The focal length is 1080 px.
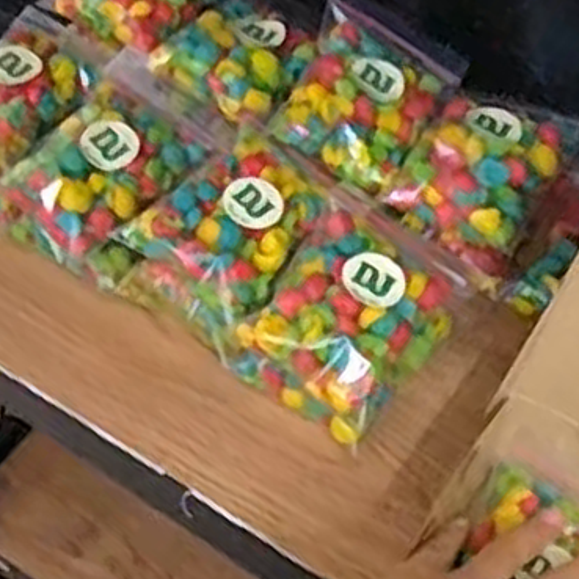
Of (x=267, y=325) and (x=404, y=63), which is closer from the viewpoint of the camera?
(x=267, y=325)

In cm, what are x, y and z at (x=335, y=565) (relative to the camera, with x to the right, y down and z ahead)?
(2.0, 12.5, 48.8)

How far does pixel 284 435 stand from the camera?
52.4 centimetres

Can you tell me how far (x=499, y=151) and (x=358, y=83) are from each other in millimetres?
83

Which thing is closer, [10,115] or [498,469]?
[498,469]

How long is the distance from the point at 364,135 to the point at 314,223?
0.209ft

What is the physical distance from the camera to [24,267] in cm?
57.1

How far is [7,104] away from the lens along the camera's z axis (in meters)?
0.57

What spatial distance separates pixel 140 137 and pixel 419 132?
0.497 ft

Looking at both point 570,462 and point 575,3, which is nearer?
point 570,462

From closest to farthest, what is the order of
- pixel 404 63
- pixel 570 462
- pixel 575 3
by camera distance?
pixel 570 462
pixel 404 63
pixel 575 3

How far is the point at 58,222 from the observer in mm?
539

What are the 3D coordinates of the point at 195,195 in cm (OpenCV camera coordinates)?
(-4.7, -4.7, 54.3)

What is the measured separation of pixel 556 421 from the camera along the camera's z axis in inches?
19.24

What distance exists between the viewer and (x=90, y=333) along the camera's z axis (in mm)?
555

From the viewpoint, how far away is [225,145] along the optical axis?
0.57 m

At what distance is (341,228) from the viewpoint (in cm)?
54.5

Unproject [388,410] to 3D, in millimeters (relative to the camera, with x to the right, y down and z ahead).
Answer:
(48, 60, 540)

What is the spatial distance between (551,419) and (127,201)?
0.23 metres

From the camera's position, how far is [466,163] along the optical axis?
22.33 inches

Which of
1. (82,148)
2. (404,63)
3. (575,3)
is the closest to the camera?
(82,148)

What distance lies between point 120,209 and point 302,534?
184 mm

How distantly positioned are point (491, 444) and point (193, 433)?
0.14 metres
